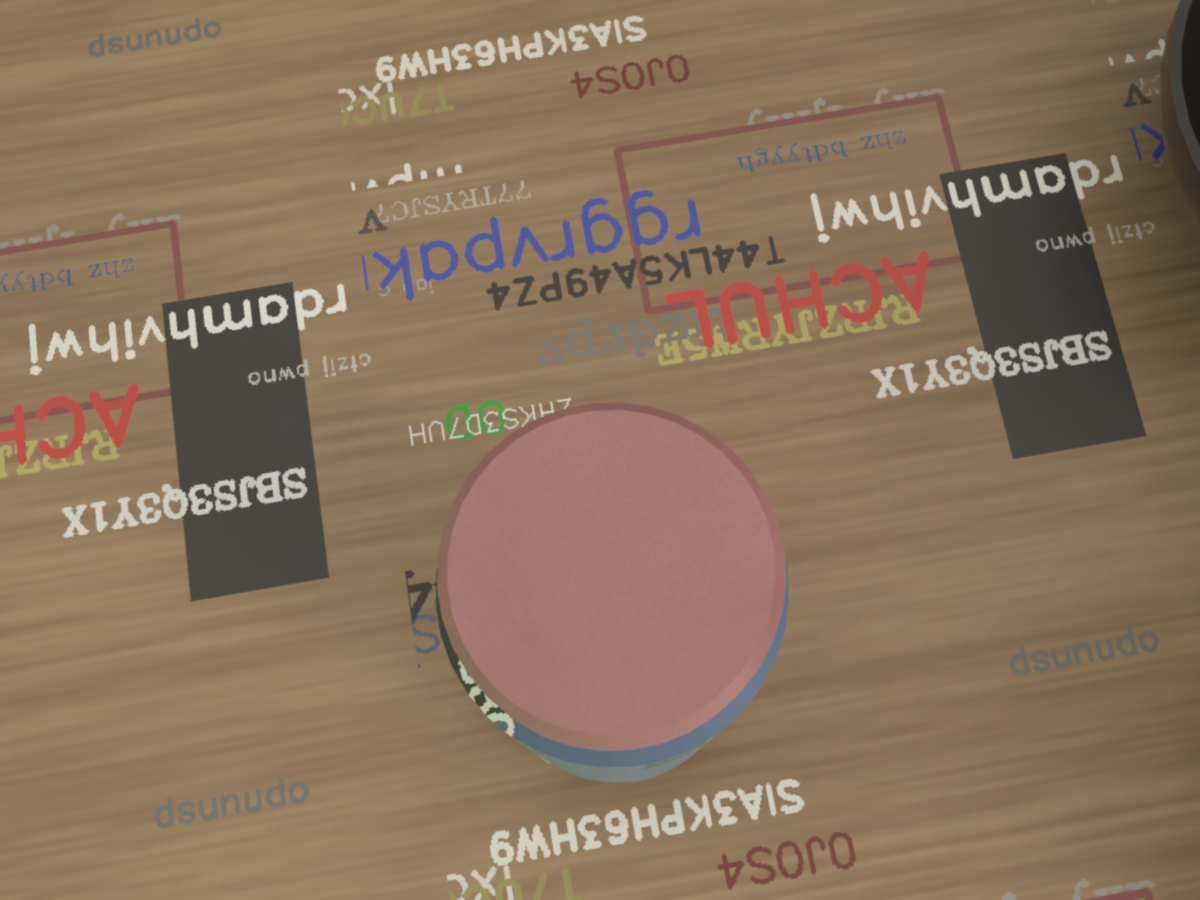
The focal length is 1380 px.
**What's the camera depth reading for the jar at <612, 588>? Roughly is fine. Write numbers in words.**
two hundred thirty-four millimetres

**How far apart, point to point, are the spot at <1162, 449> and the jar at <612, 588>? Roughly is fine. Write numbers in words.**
two hundred twenty-eight millimetres

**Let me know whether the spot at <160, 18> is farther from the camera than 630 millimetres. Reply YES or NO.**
NO

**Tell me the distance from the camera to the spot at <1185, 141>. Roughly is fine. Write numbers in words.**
three hundred sixty-two millimetres

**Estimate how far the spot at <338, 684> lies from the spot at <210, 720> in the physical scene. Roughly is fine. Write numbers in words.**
thirty-six millimetres

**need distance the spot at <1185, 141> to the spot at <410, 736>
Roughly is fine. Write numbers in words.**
two hundred sixty-one millimetres

